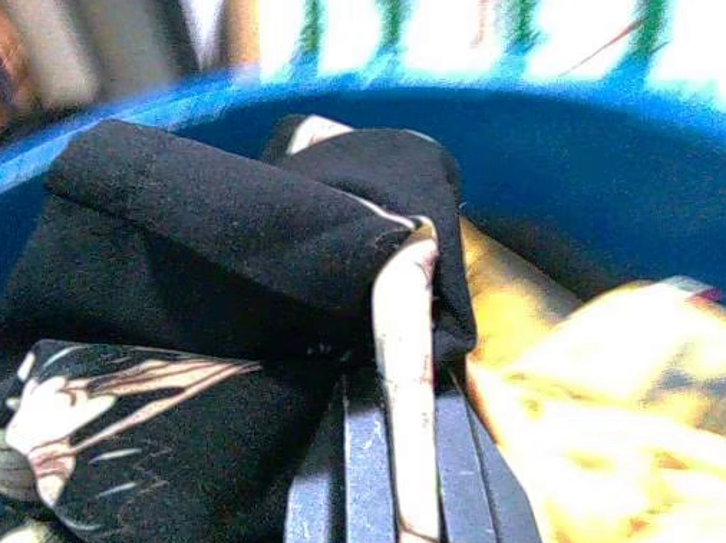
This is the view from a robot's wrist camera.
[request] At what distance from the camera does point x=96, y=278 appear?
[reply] 10.2 cm
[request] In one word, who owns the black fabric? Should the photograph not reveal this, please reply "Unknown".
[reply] Unknown
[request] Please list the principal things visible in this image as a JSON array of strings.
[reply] ["black fabric with a pale printed design", "yellow fabric", "blue container", "grey gripper fingers"]
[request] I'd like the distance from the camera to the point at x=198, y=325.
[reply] 10.1 cm
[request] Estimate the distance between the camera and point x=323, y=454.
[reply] 7.7 cm
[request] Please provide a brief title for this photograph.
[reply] Fabric Items in a Container
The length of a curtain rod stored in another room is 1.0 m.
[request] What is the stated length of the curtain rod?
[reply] 1.0 m
